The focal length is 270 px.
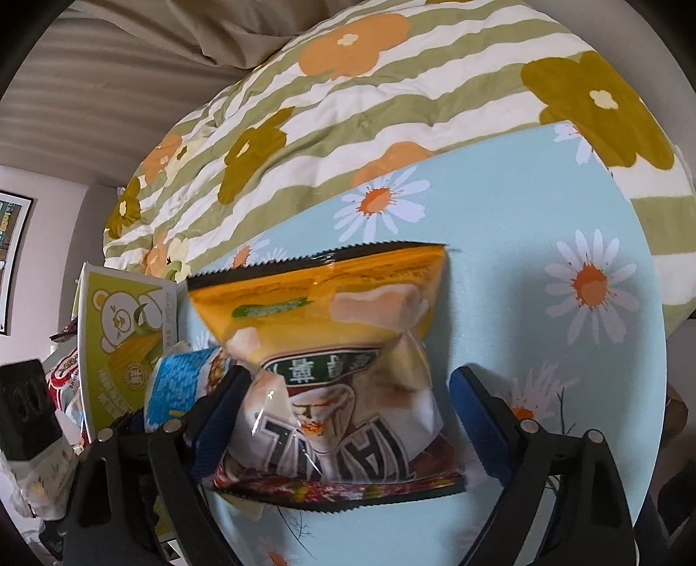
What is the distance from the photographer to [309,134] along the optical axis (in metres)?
0.431

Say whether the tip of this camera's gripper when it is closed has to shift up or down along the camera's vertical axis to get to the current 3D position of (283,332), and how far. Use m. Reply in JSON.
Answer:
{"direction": "up", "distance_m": 0.024}

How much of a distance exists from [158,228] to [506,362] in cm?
111.6

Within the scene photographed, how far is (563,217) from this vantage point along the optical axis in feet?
0.313

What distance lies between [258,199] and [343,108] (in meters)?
0.236

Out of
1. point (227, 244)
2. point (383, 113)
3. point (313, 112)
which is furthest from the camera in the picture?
point (227, 244)

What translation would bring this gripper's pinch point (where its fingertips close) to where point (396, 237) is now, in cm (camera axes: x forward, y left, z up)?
(1.3, -2.5, 6.9)

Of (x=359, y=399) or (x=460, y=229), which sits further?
(x=460, y=229)

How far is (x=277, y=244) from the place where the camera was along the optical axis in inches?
7.83

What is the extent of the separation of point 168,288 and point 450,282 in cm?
27.6

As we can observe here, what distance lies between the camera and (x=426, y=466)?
0.296 ft

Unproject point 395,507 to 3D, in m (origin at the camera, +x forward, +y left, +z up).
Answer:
(0.117, -0.027, -0.120)

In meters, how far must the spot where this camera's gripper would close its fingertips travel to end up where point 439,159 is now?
0.131

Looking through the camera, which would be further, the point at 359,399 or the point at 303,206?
the point at 303,206

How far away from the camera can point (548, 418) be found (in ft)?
0.287

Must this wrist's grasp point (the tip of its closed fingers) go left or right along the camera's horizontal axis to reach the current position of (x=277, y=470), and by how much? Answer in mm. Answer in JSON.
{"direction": "left", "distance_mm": 28}

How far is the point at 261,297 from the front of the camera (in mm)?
108

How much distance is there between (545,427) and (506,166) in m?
0.134

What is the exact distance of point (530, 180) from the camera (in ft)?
0.350

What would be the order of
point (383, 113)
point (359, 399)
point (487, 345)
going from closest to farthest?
point (359, 399), point (487, 345), point (383, 113)

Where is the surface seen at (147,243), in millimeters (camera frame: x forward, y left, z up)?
(844, 820, 220)

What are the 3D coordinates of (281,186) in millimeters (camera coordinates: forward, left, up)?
(434, 119, 195)

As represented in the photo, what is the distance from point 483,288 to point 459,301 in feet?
0.044

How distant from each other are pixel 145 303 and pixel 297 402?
0.766ft

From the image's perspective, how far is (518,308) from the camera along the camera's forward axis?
10.4 cm

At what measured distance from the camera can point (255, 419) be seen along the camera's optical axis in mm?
88

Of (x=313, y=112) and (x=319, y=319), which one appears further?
(x=313, y=112)
